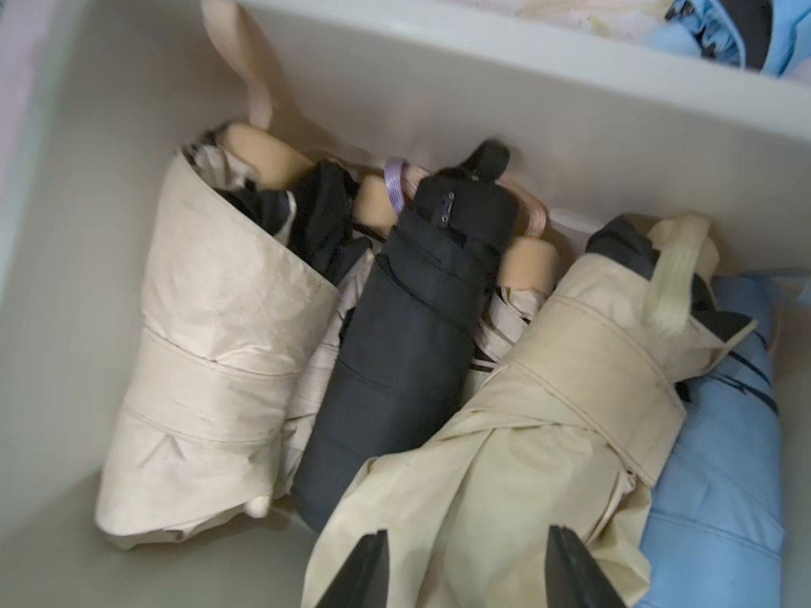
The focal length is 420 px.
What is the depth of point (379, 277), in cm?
17.6
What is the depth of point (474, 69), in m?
0.111
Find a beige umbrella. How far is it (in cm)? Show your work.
Pixel: (517, 437)
Edges: (473, 394), (650, 571)
Size in pixels = sqrt((650 - 473)**2 + (571 - 394)**2) = 250 px
Actual size ~ 7.8 cm
Depth = focal length * actual size / size in pixels = 420 * 7.8 / 250 = 13.1 cm
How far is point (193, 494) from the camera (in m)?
0.161
